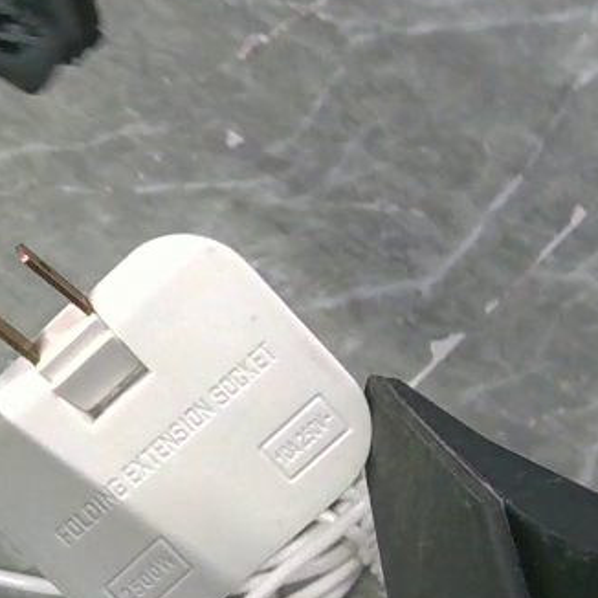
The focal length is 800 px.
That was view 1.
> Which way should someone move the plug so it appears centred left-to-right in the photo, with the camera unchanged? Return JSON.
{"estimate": "right"}
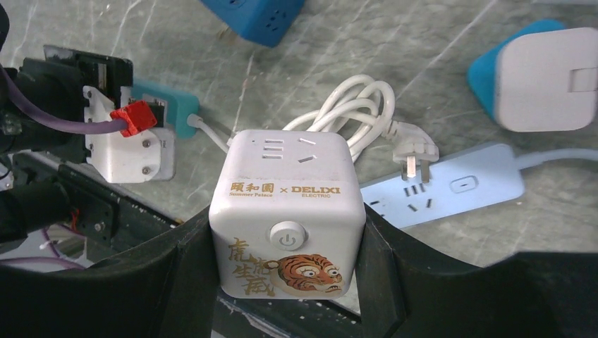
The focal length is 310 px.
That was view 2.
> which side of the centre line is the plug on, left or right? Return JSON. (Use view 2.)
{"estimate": "right"}
